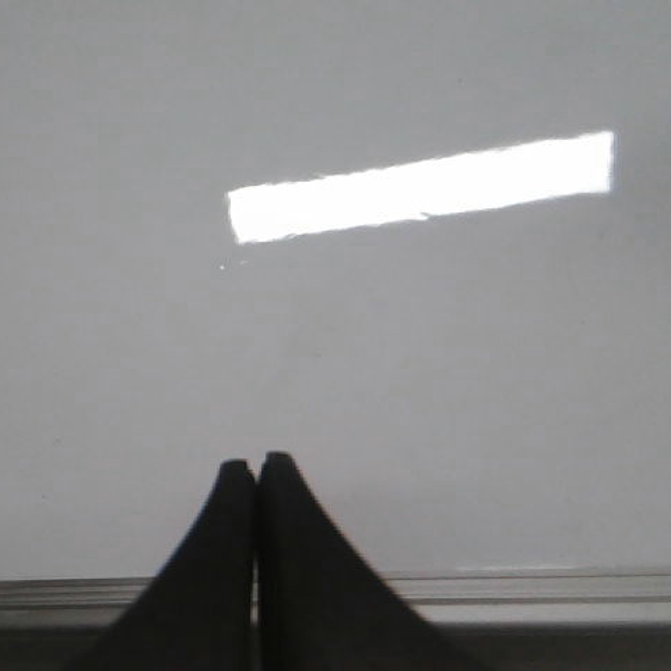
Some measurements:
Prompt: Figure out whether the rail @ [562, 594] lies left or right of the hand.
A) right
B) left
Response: A) right

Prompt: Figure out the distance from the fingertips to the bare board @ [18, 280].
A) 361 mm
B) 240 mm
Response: B) 240 mm

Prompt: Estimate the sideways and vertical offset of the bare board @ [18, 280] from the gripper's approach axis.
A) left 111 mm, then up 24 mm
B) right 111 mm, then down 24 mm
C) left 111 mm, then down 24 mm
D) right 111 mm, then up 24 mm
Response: C) left 111 mm, then down 24 mm

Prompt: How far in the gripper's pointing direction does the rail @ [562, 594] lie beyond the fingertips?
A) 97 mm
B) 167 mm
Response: A) 97 mm

